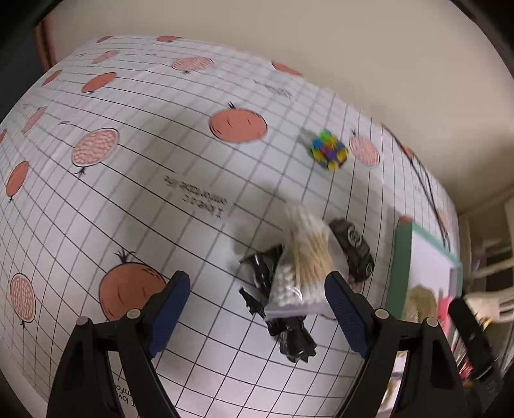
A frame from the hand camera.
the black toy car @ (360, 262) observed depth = 0.169 m
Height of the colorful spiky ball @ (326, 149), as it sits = 0.036 m
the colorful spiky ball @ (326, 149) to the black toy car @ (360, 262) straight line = 0.125 m
